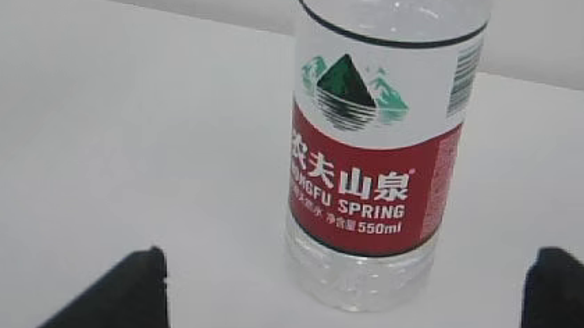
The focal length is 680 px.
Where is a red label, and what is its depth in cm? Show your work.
Position in the image: (367, 202)
Edges: (291, 175), (445, 194)
Size in the image = sqrt((445 - 291)^2 + (194 - 175)^2) = 155 px
Actual size ≈ 5.8 cm
Distance = focal length * actual size / size in the image = 680 * 5.8 / 155 = 25.4 cm
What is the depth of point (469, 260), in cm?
30.4
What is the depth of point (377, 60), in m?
0.20
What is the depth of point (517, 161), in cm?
36.8
